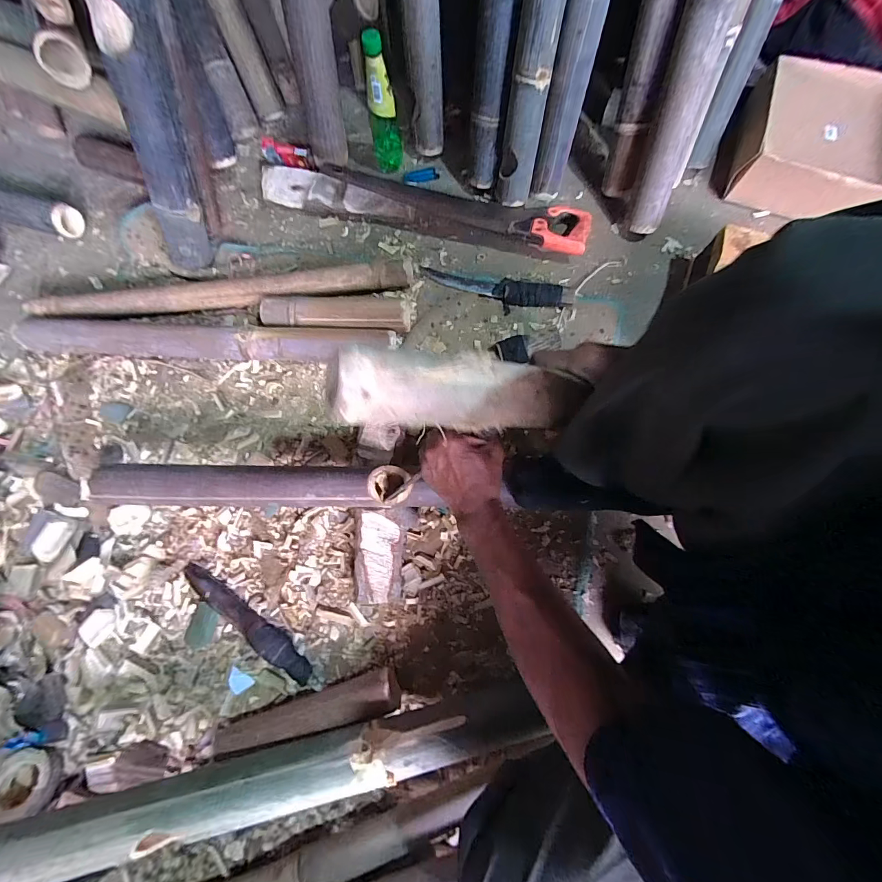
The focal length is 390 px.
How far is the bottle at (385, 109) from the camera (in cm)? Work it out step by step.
Edges: (370, 26), (392, 172)
Physical size ≈ 27.4 cm
Size in the image = √((392 − 370)² + (172 − 26)²) = 148 px
Distance from the camera = focal length × physical size / size in the image = 390 × 27.4 / 148 = 72.2 cm
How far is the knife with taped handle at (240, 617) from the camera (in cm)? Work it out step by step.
Edges: (184, 566), (311, 678)
Physical size ≈ 25.4 cm
Size in the image = √((311 − 184)² + (678 − 566)²) = 169 px
Distance from the camera = focal length × physical size / size in the image = 390 × 25.4 / 169 = 58.6 cm
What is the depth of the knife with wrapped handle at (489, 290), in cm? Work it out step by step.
Edges: (422, 275), (574, 295)
Physical size ≈ 28.5 cm
Size in the image = √((574 − 422)² + (295 − 275)²) = 153 px
Distance from the camera = focal length × physical size / size in the image = 390 × 28.5 / 153 = 72.6 cm
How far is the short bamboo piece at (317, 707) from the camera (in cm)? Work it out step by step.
Edges: (211, 752), (398, 683)
Physical size ≈ 27.7 cm
Size in the image = √((398 − 211)² + (752 − 683)²) = 199 px
Distance from the camera = focal length × physical size / size in the image = 390 × 27.7 / 199 = 54.3 cm
